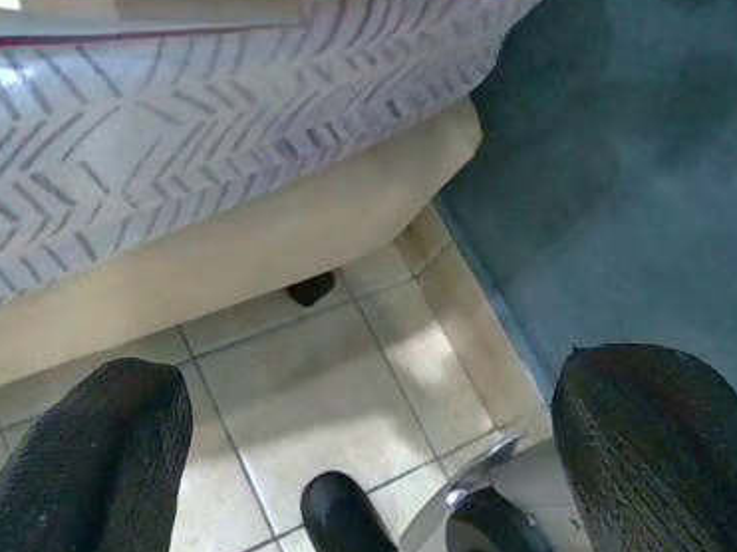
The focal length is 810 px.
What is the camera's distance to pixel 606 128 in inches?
25.73

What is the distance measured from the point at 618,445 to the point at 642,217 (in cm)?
60.2

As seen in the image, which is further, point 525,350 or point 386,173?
point 525,350

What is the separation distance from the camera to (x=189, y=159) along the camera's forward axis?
0.449 m

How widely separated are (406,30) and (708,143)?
10.11 inches

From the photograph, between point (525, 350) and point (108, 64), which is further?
point (525, 350)

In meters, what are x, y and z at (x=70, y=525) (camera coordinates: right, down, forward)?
(-0.024, 0.020, 0.062)

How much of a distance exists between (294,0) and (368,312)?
1.629 feet

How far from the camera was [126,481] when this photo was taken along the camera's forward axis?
0.071 m

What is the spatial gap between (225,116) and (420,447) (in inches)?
18.91

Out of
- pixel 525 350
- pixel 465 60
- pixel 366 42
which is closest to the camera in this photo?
pixel 366 42

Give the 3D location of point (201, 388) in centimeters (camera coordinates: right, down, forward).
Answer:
(-16.1, 10.9, 76.6)

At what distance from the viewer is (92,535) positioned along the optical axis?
6.2cm

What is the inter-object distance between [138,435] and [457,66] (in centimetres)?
49.2

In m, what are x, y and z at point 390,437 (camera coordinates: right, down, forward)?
(0.022, 0.164, 0.809)

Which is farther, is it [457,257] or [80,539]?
[457,257]

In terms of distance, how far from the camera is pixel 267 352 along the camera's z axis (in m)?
0.801

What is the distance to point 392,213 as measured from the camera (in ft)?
2.311

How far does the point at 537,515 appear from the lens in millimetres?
400

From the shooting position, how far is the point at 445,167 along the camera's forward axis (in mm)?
677

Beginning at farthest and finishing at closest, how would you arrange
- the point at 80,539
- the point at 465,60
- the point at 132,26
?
the point at 465,60, the point at 132,26, the point at 80,539

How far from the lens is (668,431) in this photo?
7.7 cm
